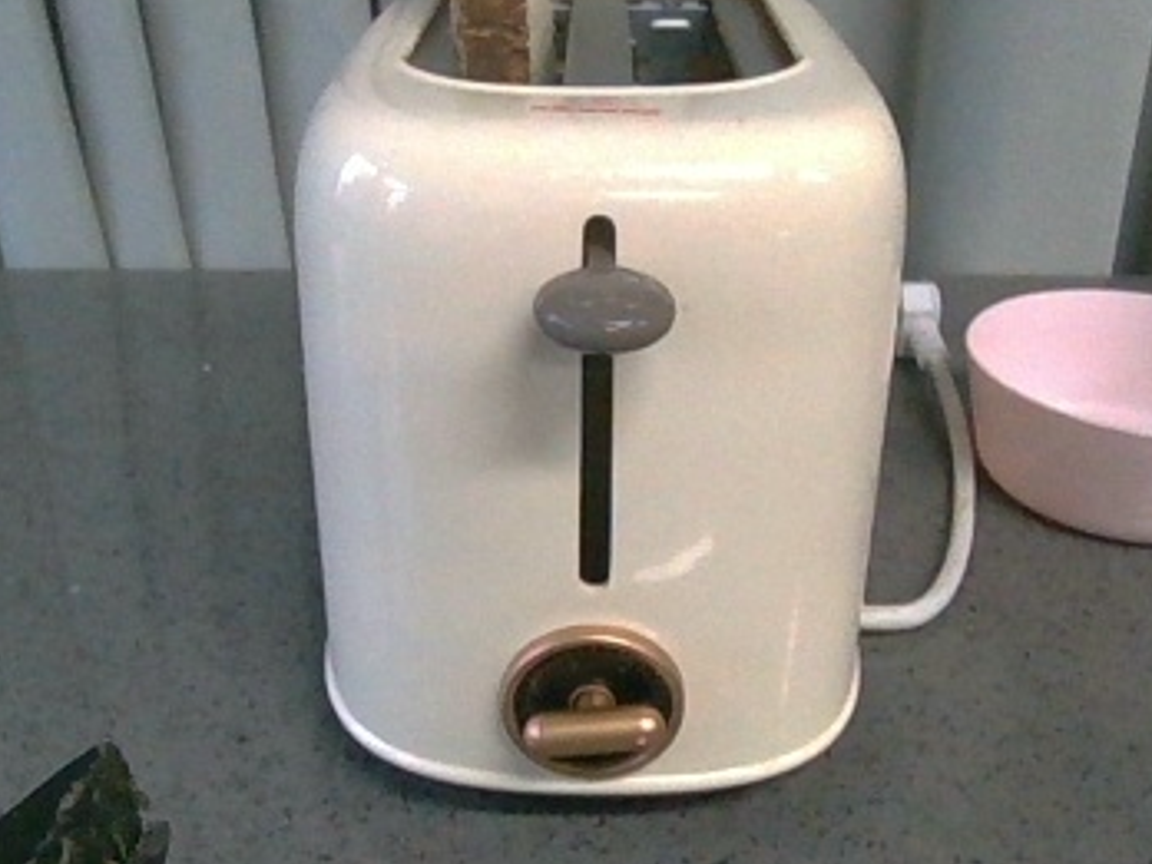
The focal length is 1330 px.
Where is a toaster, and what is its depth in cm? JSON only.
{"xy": [600, 292], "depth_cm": 22.0}
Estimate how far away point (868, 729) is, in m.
0.339
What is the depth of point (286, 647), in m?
0.368
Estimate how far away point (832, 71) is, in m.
0.275
